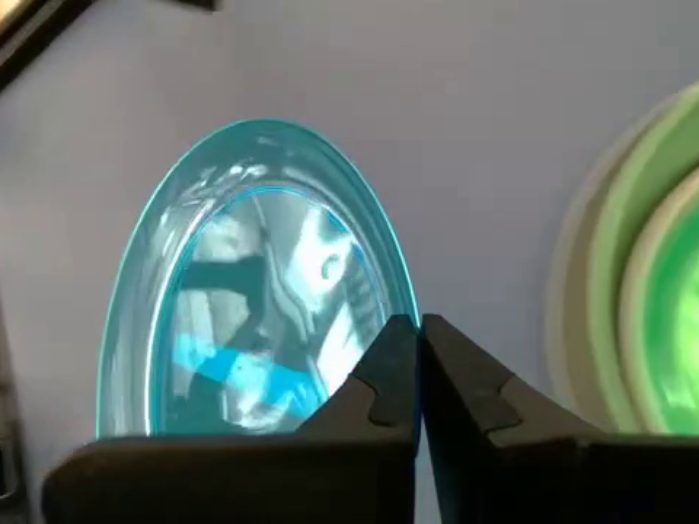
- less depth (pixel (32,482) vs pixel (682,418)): Pixel (682,418)
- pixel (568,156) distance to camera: 247 mm
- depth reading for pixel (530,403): 64 mm
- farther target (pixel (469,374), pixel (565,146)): Pixel (565,146)
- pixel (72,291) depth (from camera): 396 mm
